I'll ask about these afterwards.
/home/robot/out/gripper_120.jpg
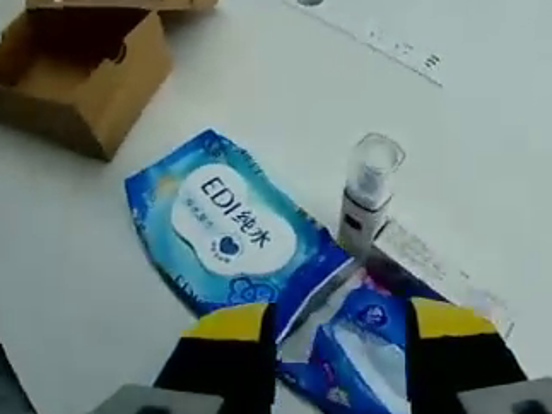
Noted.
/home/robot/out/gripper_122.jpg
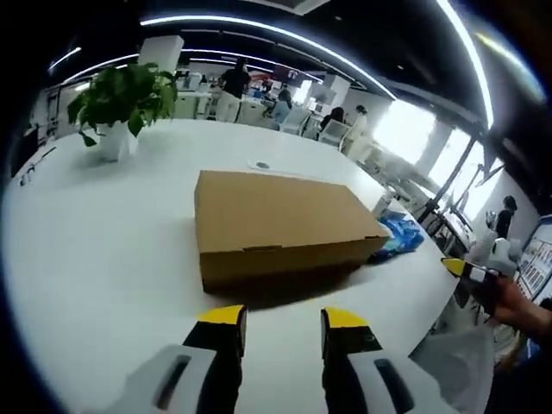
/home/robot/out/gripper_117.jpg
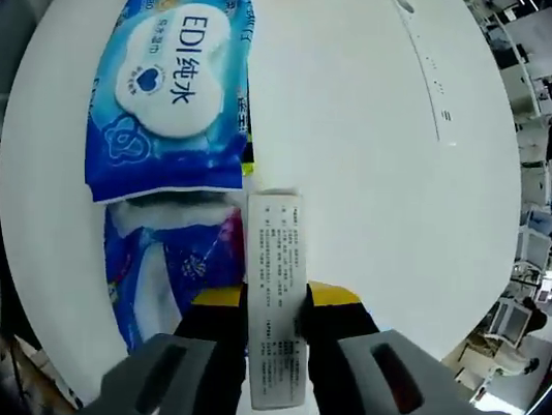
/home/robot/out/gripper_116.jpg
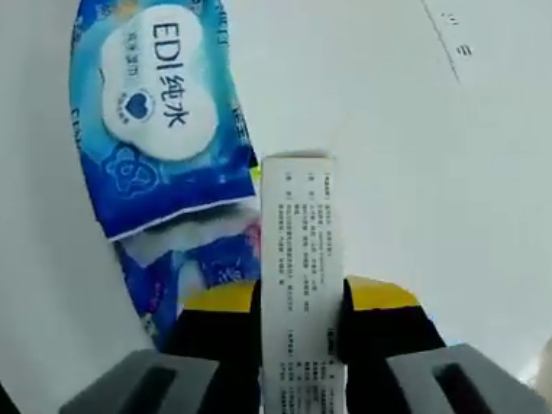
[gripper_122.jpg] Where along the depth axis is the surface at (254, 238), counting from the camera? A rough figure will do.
Seen from the camera, the surface at (254, 238) lies at a depth of 7 inches.

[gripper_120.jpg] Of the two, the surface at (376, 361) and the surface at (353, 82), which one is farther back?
Measured from the camera, the farther of the surface at (376, 361) and the surface at (353, 82) is the surface at (353, 82).

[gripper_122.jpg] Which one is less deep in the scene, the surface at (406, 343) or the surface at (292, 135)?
Depth-wise, of the surface at (406, 343) and the surface at (292, 135), the nearer is the surface at (406, 343).

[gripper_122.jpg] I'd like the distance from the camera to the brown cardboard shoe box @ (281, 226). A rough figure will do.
Relative to the camera, the brown cardboard shoe box @ (281, 226) sits at a depth of 8 inches.

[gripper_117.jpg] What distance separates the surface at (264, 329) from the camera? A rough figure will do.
The surface at (264, 329) appears at a camera distance of 3 inches.

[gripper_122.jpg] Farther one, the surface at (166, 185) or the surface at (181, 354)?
Comparing the surface at (181, 354) and the surface at (166, 185), the more distant object is the surface at (166, 185).

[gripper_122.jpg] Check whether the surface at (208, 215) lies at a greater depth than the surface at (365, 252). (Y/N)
N.

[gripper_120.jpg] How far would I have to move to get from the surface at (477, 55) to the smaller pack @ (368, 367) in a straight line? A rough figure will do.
Taking depth into account, the surface at (477, 55) and the smaller pack @ (368, 367) are 16 inches apart.

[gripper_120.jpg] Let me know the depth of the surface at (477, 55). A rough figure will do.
Measured from the camera, the surface at (477, 55) is 15 inches away.

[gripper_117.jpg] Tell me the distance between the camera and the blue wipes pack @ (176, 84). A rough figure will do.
The blue wipes pack @ (176, 84) has a depth from the camera of 4 inches.

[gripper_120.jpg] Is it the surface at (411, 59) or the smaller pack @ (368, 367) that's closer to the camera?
Looking at the surface at (411, 59) and the smaller pack @ (368, 367), the camera sits closer to the smaller pack @ (368, 367).

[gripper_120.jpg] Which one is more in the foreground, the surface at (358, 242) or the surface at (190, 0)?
Comparing the surface at (358, 242) and the surface at (190, 0), the smaller distance from the camera belongs to the surface at (358, 242).

